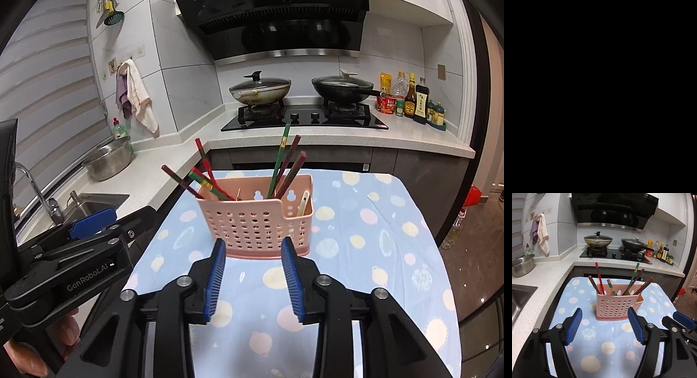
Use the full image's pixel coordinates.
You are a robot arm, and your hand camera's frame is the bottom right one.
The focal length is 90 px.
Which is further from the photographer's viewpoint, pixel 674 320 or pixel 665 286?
pixel 665 286

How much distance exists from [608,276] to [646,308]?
0.479m

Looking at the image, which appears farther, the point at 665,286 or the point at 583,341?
the point at 665,286

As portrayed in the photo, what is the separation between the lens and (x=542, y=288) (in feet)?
1.227

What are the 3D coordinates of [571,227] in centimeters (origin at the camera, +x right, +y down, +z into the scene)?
(-38.2, -66.6, 79.5)

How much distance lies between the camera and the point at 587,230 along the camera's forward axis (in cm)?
102.1

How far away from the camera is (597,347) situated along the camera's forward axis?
0.807 feet

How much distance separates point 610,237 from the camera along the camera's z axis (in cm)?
87.2

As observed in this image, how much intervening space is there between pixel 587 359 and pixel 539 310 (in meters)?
0.259

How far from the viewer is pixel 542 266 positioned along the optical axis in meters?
0.592

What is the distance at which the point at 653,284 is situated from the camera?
580mm

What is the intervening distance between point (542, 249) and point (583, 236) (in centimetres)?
66.3

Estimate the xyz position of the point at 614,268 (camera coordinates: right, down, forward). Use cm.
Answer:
(8.5, -15.1, 74.1)

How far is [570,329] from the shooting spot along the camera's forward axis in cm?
7.6

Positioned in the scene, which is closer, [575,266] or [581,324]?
[581,324]

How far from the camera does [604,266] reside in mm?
725

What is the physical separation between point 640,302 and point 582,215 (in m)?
1.107
